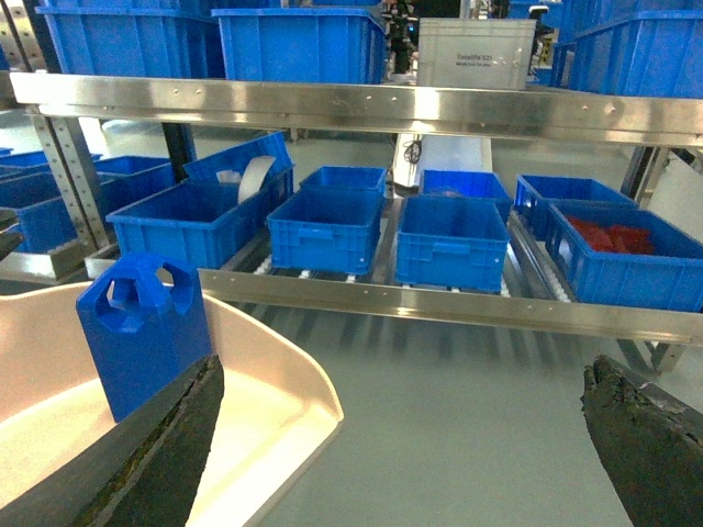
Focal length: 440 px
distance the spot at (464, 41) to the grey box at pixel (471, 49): 3 cm
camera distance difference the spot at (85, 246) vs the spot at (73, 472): 138 cm
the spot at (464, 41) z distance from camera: 123 cm
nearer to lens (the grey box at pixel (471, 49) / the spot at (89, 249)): the grey box at pixel (471, 49)
